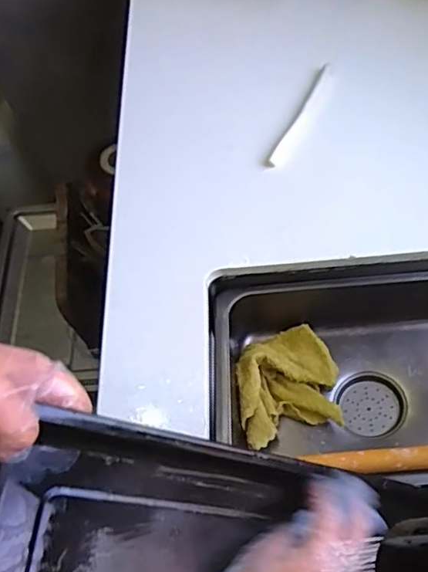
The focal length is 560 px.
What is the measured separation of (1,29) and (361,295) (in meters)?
1.260

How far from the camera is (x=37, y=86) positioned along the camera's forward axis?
5.570 ft

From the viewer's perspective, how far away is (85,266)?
120.3cm

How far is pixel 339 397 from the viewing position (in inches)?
26.14

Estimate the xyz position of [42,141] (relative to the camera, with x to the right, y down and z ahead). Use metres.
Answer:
(-0.486, -0.391, 1.836)

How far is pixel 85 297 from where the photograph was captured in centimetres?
118.8

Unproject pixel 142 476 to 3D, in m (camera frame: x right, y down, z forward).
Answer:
(-0.046, 0.131, 0.363)

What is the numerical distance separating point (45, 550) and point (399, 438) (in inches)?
16.55

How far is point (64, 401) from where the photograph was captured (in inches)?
13.29

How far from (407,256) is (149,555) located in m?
0.424

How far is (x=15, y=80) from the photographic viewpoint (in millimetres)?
1716

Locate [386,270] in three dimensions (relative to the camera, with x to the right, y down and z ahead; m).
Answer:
(0.202, -0.012, 0.632)

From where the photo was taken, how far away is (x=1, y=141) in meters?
1.658

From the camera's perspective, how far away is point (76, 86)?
167.3 centimetres

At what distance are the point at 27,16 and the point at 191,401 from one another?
1.174 metres

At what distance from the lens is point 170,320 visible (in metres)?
0.641
